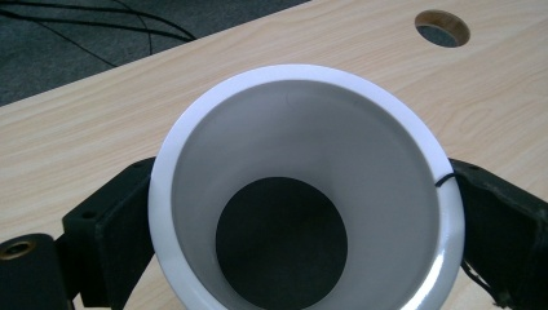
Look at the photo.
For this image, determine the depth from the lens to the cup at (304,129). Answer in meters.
0.114 meters, roughly.
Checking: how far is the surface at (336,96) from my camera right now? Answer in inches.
3.8 inches from the camera.
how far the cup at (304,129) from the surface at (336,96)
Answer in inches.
Around 0.9 inches, point to point.
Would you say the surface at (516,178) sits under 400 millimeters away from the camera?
yep
